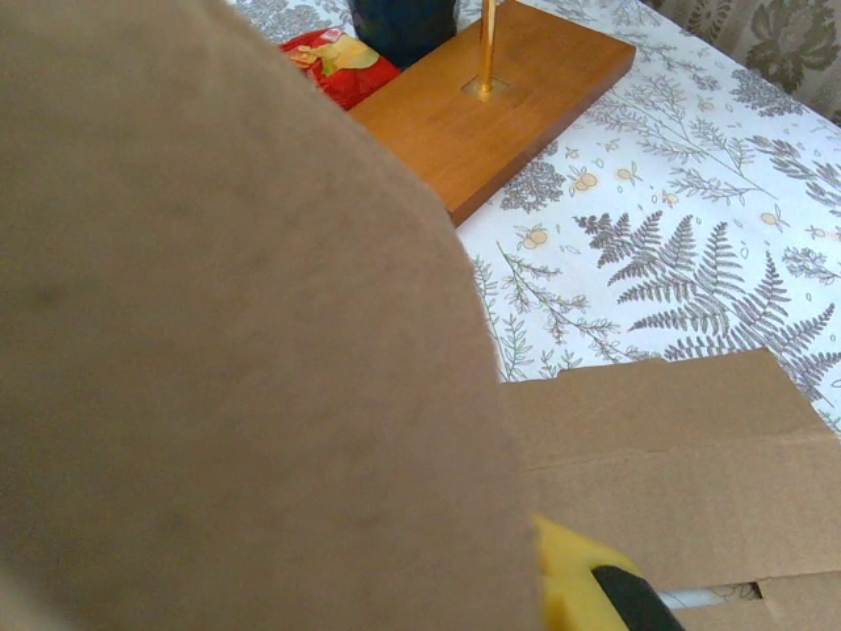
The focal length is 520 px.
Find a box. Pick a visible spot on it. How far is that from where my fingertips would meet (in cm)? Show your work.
Where the fingertips would meet: at (430, 510), depth ≈ 9.3 cm
Box: at (697, 466), depth ≈ 22.3 cm
Ahead = object depth − fingertip depth = 22.3 − 9.3 = 13.0 cm
Right of the fingertips ≈ 11.8 cm
Down from the fingertips ≈ 3.0 cm
Total distance = √(ahead² + right² + down²) = √(13.0² + 11.8² + 3.0²) = 17.8 cm
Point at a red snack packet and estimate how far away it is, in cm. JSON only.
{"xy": [346, 69], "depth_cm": 36.4}
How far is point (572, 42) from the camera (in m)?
0.385
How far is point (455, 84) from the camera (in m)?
0.367
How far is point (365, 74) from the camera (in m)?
0.371
